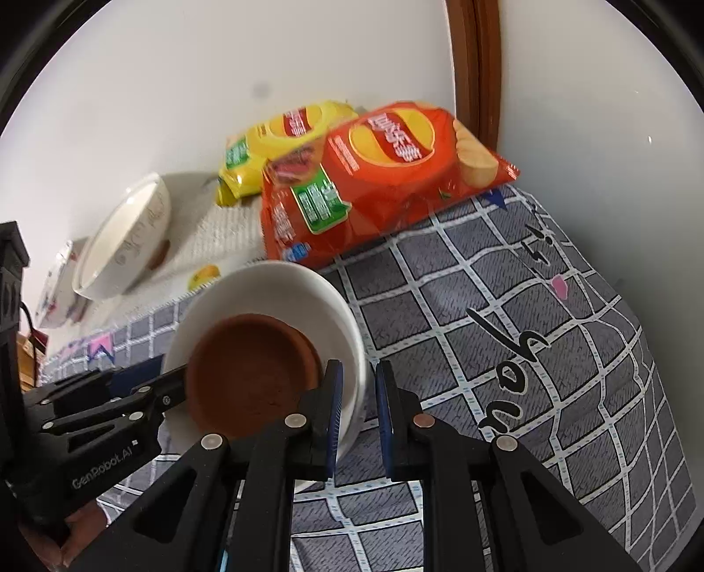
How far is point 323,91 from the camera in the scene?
0.289m

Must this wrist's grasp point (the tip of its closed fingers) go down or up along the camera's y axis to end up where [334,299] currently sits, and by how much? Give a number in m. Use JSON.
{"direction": "up", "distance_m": 0.036}

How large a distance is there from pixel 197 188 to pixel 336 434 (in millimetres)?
404

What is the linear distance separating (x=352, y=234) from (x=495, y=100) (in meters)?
0.347

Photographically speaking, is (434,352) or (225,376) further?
(434,352)

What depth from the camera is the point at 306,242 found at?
17.0 cm

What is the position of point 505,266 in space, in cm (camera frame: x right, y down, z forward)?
(10.5, -2.4, 17.0)

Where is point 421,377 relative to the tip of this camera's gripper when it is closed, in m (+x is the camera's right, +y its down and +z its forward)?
(0.036, 0.009, 0.022)

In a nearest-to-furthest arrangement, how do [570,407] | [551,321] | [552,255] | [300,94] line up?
[570,407] → [551,321] → [552,255] → [300,94]

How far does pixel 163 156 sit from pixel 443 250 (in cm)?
40.4

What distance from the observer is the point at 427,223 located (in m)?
0.204

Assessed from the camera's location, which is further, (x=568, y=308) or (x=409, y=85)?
(x=409, y=85)

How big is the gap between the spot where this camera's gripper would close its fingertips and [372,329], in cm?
4.9

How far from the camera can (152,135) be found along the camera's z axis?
0.819 feet

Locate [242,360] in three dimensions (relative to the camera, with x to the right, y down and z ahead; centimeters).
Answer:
(-6.0, 3.2, 13.1)

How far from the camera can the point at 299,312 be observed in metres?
0.147

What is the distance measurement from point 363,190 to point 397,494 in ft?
0.591

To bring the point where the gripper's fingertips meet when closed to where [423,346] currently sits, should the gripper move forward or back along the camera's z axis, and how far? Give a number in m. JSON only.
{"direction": "forward", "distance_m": 0.030}

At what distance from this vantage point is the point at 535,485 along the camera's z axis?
47mm

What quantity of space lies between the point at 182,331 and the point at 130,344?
16.0cm

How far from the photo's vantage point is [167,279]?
0.246 meters

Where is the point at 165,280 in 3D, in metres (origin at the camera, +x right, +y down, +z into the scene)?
(-0.213, -0.021, 0.246)

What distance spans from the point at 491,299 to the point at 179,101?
0.425 metres

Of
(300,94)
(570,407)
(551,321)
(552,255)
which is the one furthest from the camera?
(300,94)

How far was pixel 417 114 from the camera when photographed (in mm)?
171

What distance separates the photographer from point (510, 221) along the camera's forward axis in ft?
0.624
